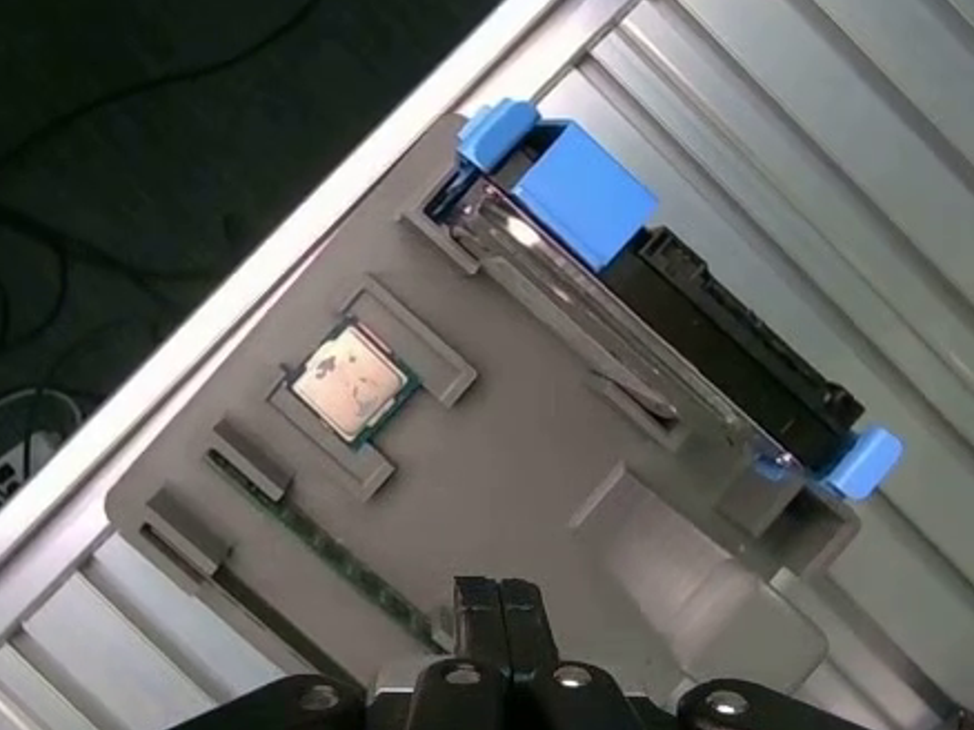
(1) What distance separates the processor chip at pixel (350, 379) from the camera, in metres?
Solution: 0.326 metres
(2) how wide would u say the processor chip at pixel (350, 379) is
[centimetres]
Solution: 3.5 centimetres
